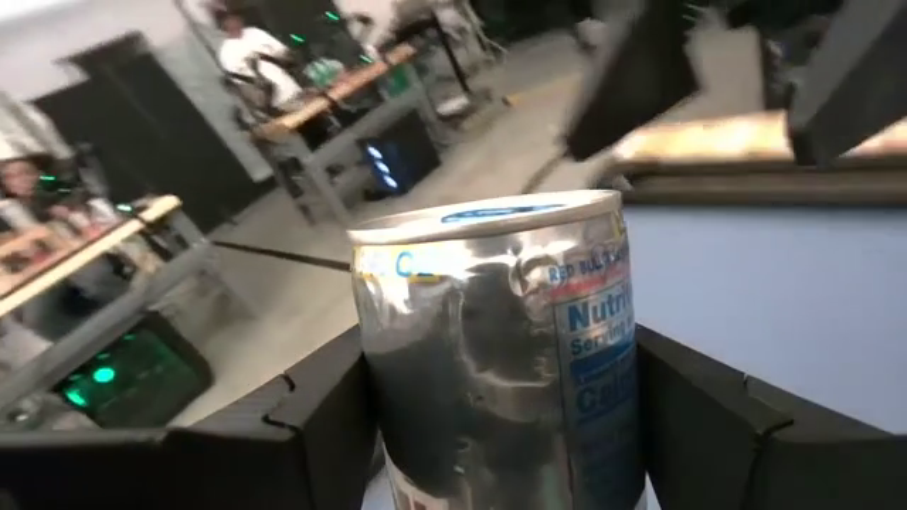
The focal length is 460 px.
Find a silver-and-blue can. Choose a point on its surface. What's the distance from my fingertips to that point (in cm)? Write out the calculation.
Where the fingertips would meet: pixel (500, 340), depth ≈ 11.0 cm
Silver-and-blue can: pixel (495, 353), depth ≈ 7.5 cm
Ahead = object depth - fingertip depth = 7.5 - 11.0 = -3.5 cm
Right of the fingertips ≈ -0.4 cm
Down from the fingertips ≈ -0.4 cm
Straight-line distance = √(ahead² + right² + down²) = √((-3.5)² + (-0.4)² + (-0.4)²) = 3.5 cm
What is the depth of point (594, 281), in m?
0.077
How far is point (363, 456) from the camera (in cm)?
8.6
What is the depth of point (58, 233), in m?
1.739
